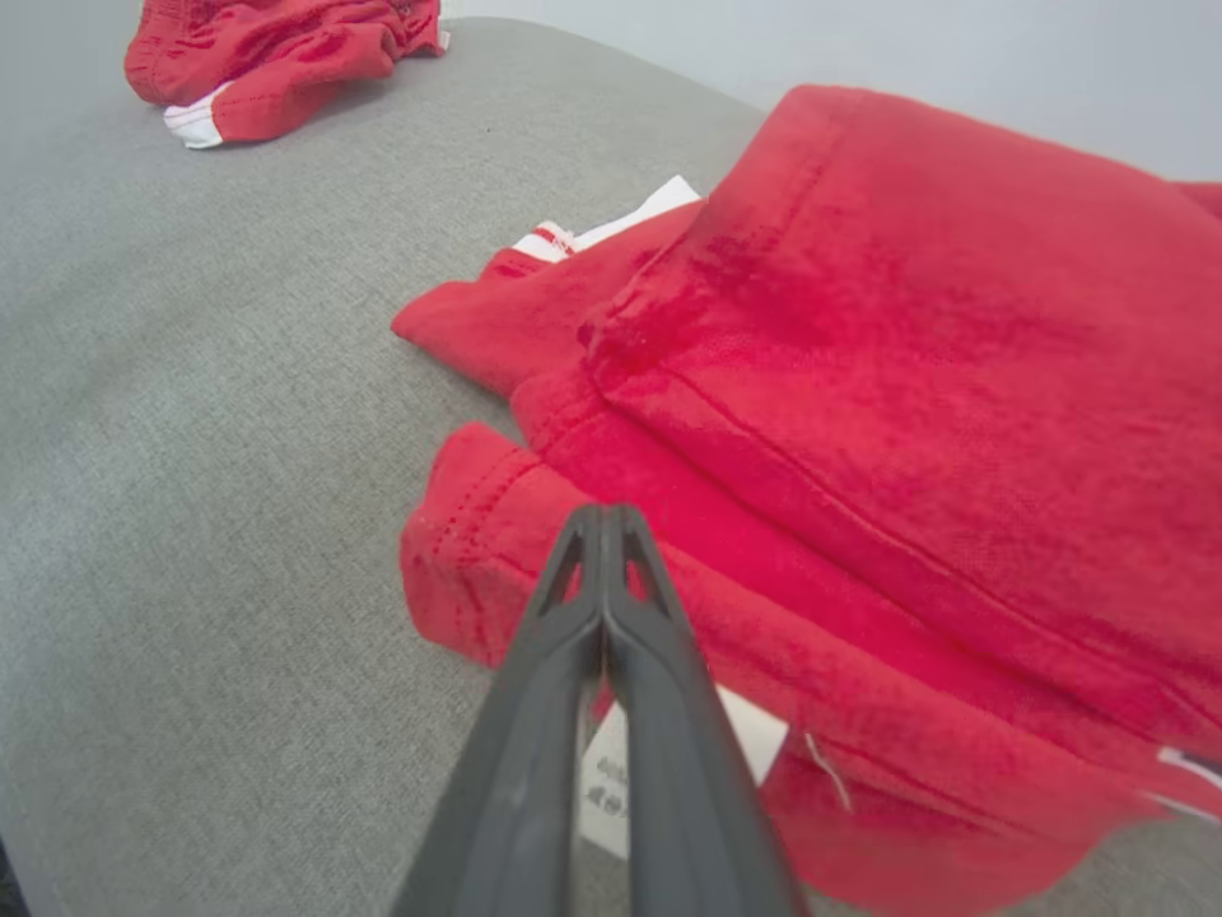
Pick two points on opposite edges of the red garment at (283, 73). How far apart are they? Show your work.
Real size ≈ 13.9 cm
Edge pixels: (126, 73), (390, 73)
Size in pixels = 390 - 126 = 264 px
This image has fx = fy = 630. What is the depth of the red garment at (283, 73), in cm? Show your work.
Depth = focal length × real size / size in pixels = 630 × 13.9 / 264 = 33.2 cm
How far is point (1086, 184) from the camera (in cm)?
11.8
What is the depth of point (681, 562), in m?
0.12
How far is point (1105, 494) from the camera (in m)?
0.10
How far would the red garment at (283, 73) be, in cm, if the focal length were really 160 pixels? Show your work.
Depth = focal length × real size / size in pixels = 160 × 13.9 / 264 = 8.4 cm
